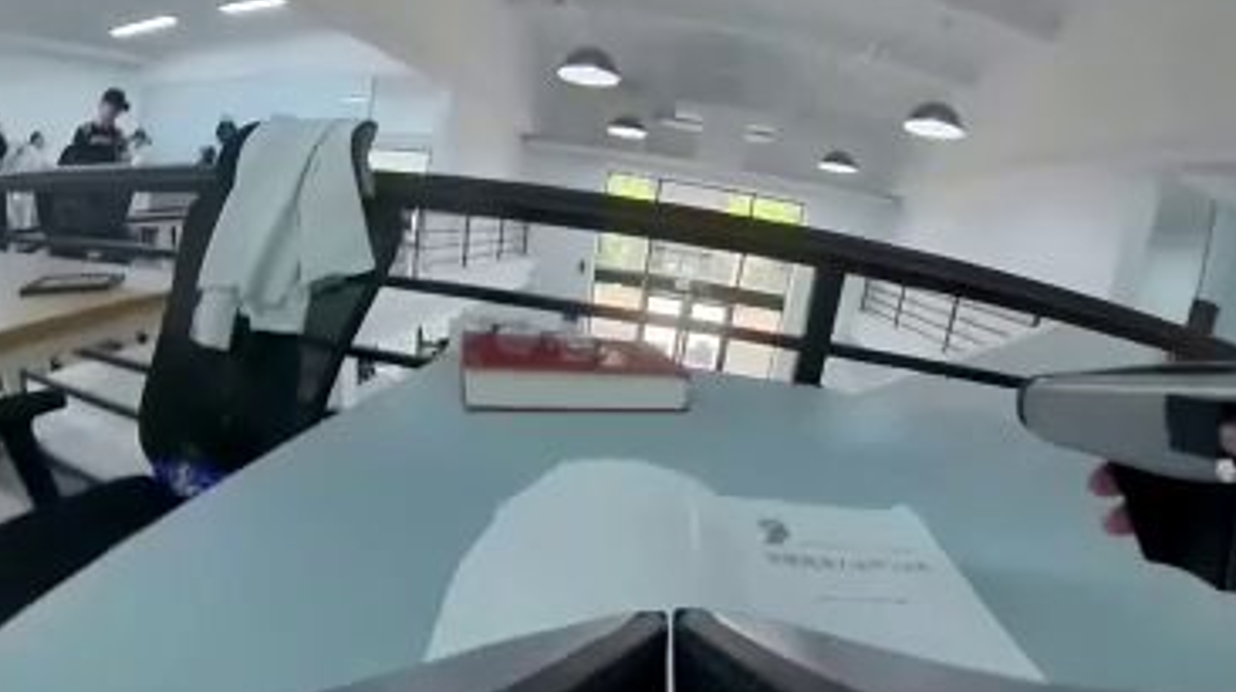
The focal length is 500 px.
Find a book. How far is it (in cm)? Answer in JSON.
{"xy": [508, 366], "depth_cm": 54.6}
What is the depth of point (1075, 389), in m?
0.15
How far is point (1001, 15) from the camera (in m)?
3.61
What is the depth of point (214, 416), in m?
0.68
